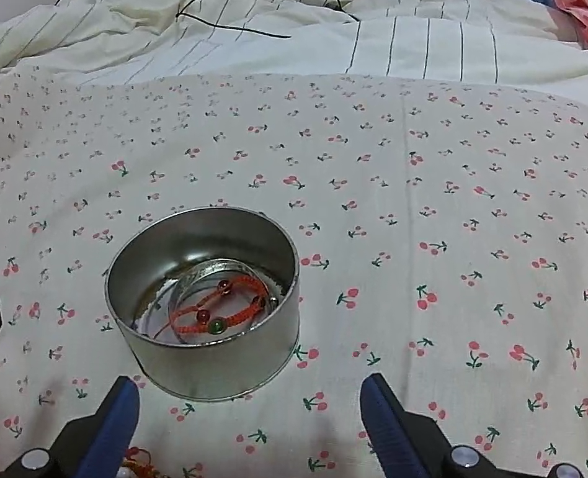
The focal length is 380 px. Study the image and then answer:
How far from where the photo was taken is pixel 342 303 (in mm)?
217

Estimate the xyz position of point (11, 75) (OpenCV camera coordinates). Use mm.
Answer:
(-427, -278, 438)

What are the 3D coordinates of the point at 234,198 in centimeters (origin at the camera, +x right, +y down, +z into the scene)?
(-4.6, -3.2, 29.6)

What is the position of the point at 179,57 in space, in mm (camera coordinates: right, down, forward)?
(-186, -320, 587)

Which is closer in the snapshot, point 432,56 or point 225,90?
point 225,90

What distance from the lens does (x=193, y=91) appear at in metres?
0.464

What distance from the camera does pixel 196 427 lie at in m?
0.167

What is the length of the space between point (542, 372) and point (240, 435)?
0.161 m

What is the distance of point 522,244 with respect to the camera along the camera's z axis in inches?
9.14

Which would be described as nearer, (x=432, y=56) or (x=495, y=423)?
(x=495, y=423)

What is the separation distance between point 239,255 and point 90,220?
0.146 meters

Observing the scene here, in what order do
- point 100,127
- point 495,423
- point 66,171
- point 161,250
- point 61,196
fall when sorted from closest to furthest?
point 495,423 < point 161,250 < point 61,196 < point 66,171 < point 100,127

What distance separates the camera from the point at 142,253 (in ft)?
0.684

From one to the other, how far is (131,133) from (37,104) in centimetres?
24.7

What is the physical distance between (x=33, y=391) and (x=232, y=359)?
0.138 meters

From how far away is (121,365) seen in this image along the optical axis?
0.630ft

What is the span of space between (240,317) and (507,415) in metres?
0.153

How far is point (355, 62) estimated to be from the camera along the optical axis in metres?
0.519

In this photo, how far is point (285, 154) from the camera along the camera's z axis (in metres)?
0.336

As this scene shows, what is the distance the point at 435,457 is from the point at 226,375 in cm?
11.7

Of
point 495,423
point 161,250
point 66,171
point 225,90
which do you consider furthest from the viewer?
point 225,90

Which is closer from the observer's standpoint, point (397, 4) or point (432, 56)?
point (432, 56)

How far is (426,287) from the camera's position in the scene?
8.49 inches
